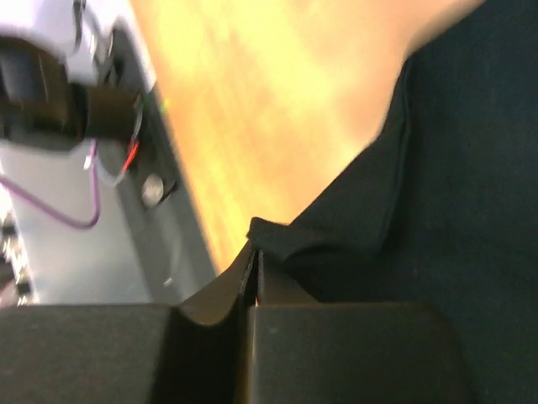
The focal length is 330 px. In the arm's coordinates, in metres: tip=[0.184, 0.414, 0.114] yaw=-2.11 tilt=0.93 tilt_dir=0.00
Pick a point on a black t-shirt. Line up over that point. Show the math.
Black t-shirt: pixel (429, 220)
Going straight down, the gripper lands at: (336, 221)
Gap right in the image: about 0.057 m
Gap up in the image: about 0.005 m
Image right, in the arm's axes = (cos(yaw), sin(yaw)) = (cos(-2.11), sin(-2.11)) = (-0.513, -0.858)
Image up, in the arm's axes = (-sin(yaw), cos(yaw)) = (0.858, -0.513)
Move = gap right * image right + gap up * image up = 0.057 * (-0.513, -0.858) + 0.005 * (0.858, -0.513) = (-0.025, -0.051) m
Target = tip + move = (0.184, 0.414) + (-0.025, -0.051) = (0.159, 0.363) m
Distance to move = sqrt((-0.025)^2 + (-0.051)^2) = 0.057 m
Lined up before the move (within 0.02 m)? 0.057 >= 0.02, so no
